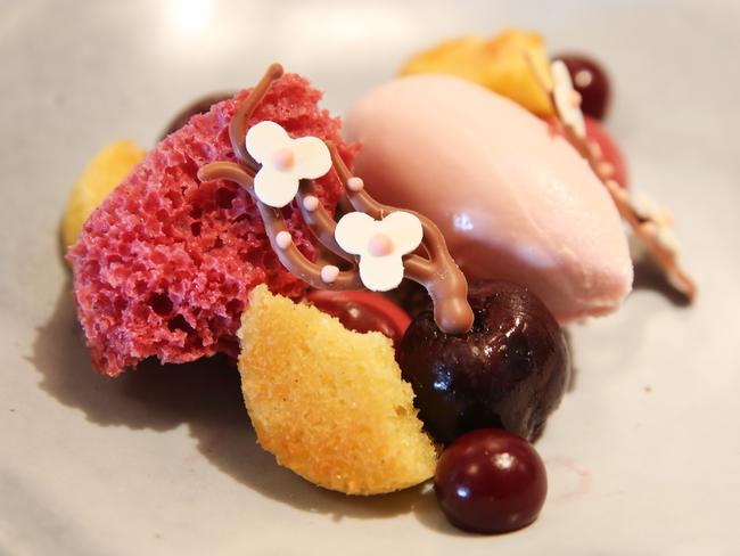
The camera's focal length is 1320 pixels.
Depth comparison between the point at (56, 260) and the whole cherry on plate at (488, 366): which is farther?
(A) the point at (56, 260)
(B) the whole cherry on plate at (488, 366)
(A) the point at (56, 260)
Any idea how far the chocolate garnish at (323, 226) is from the whole cherry on plate at (488, 366)?
(A) 16 millimeters
(B) 107 millimeters
(C) 57 millimeters
(D) 31 millimeters
(D) 31 millimeters
How far back from the lens is the pink sponge cake at (189, 242)?
(A) 552 millimeters
(B) 187 millimeters
(C) 947 millimeters
(D) 322 millimeters
(B) 187 millimeters
What is the depth value of the chocolate garnish at (323, 226)?
(A) 186 millimeters
(B) 406 millimeters
(A) 186 millimeters
i need the depth for the pink ice cream quenelle at (494, 189)
(A) 610 millimeters
(B) 200 millimeters
(C) 290 millimeters
(D) 420 millimeters
(B) 200 millimeters
Depth estimate for the point at (537, 210), please.
(A) 833 millimeters
(B) 407 millimeters
(C) 199 millimeters
(D) 97 millimeters
(C) 199 millimeters
Depth of the point at (22, 395) from the viewer?
(A) 103 millimeters
(B) 190 millimeters
(B) 190 millimeters
